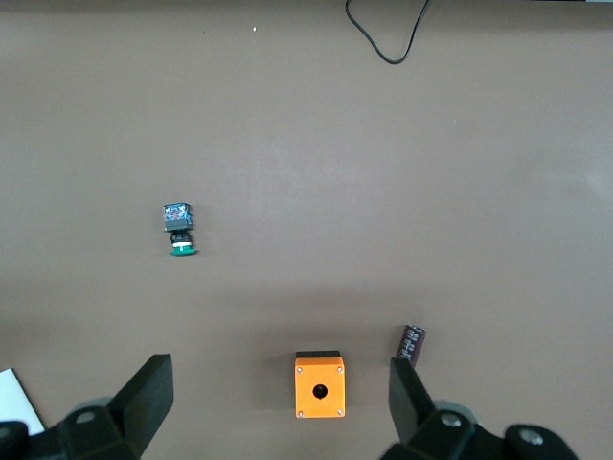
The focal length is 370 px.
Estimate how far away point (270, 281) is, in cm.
59.6
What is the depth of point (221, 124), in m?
0.589
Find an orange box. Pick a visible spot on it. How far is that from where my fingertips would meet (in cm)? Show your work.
Where the fingertips would meet: at (284, 366), depth ≈ 16.4 cm
Orange box: at (318, 369), depth ≈ 54.0 cm
Ahead = object depth - fingertip depth = 54.0 - 16.4 = 37.6 cm
Right of the fingertips ≈ 2.5 cm
Down from the fingertips ≈ 14.1 cm
Straight-line distance = sqrt(ahead^2 + right^2 + down^2) = sqrt(37.6^2 + 2.5^2 + 14.1^2) = 40.2 cm
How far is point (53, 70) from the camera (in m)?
0.582
